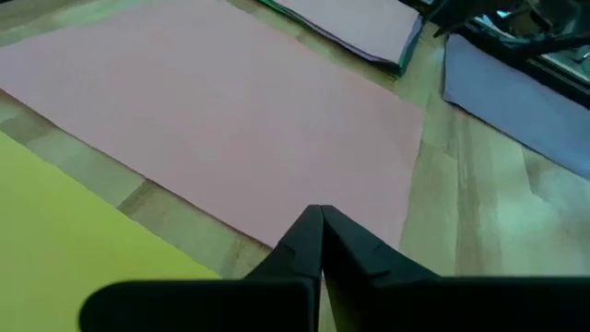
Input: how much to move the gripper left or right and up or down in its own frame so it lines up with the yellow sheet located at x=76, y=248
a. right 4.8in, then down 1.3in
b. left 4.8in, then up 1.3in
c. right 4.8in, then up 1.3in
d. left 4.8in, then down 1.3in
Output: d
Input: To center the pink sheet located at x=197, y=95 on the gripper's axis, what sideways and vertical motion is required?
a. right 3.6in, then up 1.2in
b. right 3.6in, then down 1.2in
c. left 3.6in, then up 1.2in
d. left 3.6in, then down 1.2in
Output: c
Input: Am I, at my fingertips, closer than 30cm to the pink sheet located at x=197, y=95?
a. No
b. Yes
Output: b
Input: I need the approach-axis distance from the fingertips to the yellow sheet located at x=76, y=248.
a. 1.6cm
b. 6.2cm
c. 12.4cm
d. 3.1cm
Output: d
